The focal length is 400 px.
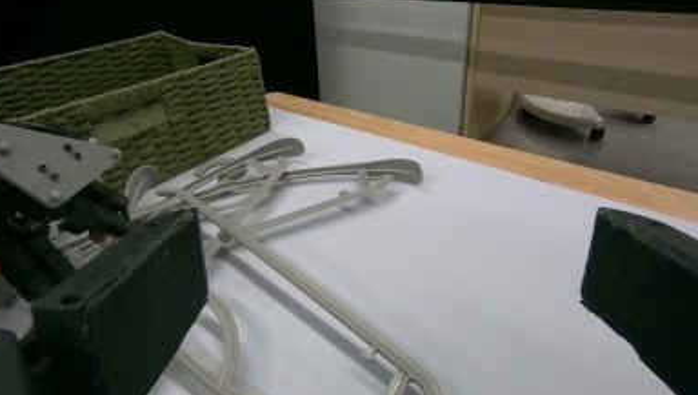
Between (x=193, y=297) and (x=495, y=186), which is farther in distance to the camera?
(x=495, y=186)

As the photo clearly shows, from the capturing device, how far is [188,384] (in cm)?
26.7

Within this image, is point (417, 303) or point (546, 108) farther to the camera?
point (546, 108)

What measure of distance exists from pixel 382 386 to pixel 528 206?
0.804 ft

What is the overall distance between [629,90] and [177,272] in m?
1.50

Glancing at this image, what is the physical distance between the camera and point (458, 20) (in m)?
1.39

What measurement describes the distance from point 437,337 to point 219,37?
1.35m

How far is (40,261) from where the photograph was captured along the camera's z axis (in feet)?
0.89

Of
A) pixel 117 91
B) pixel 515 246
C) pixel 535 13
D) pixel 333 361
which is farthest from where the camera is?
pixel 535 13

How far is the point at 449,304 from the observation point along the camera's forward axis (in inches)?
12.04

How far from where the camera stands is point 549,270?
32.8 centimetres

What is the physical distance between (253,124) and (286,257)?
0.895 feet

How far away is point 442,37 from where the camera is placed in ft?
4.75

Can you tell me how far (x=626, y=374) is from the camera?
0.818 feet

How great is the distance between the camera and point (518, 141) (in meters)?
1.74

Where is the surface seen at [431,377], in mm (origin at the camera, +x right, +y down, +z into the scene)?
(54, 117, 254)

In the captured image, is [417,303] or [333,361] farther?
[417,303]

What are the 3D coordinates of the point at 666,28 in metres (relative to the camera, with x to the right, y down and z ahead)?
(0.900, -0.480, 1.093)

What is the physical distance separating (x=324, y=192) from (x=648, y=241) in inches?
15.20

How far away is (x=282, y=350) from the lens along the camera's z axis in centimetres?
28.3

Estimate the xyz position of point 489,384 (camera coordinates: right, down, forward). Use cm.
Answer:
(9.1, 12.1, 25.1)

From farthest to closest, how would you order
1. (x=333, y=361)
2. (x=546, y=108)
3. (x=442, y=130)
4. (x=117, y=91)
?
(x=546, y=108), (x=442, y=130), (x=117, y=91), (x=333, y=361)

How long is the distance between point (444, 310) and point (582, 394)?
0.331 feet
